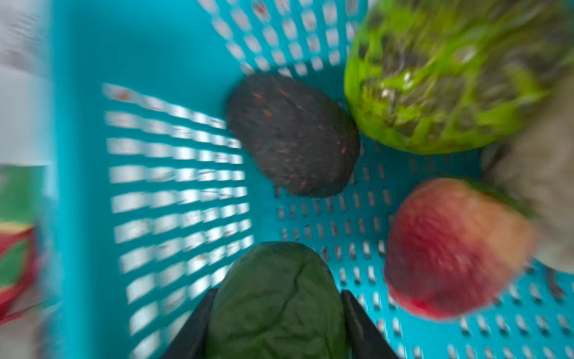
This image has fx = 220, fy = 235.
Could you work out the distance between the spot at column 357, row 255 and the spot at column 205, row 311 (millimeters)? 100 mm.
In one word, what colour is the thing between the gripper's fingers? Green
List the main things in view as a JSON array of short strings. ["blue basket with holes", "dark oval item", "green patterned round item", "red peach-like item", "pale beige item", "dark green rounded item", "gripper fingers"]
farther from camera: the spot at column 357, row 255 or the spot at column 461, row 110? The spot at column 357, row 255.
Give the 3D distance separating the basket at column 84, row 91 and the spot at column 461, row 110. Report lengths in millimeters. 137 mm.
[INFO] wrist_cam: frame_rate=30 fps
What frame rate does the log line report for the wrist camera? The log reports a frame rate of 30 fps.
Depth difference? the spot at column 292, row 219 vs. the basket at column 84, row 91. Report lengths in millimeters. 79 mm.
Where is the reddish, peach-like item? It is inside the blue basket, below the bright green patterned item.
